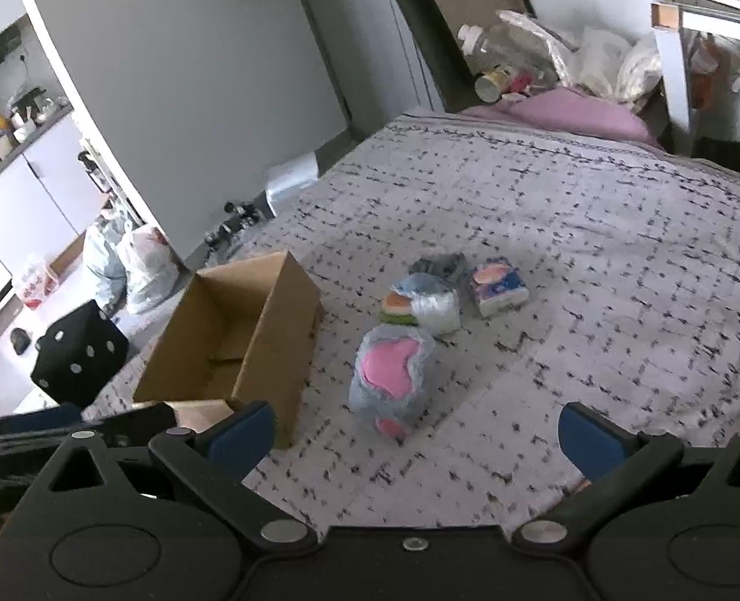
The point at 307,394 — depth?
Answer: 17.6 inches
The black dotted cube @ 80,352 — depth?
Answer: 43.9 inches
The small burger-like toy @ 397,303 — depth?
Answer: 17.4 inches
